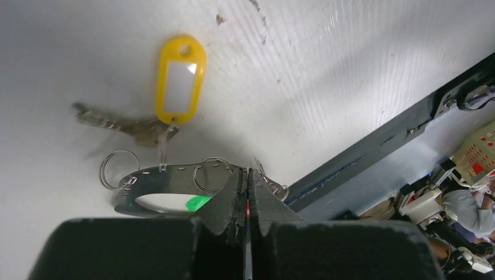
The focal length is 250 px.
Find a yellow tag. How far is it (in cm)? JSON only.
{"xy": [182, 58], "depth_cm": 11.9}
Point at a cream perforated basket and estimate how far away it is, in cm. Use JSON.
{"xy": [473, 158], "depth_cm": 59.8}
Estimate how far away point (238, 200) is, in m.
0.096
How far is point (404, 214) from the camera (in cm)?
78.2
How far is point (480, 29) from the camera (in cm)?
22.4
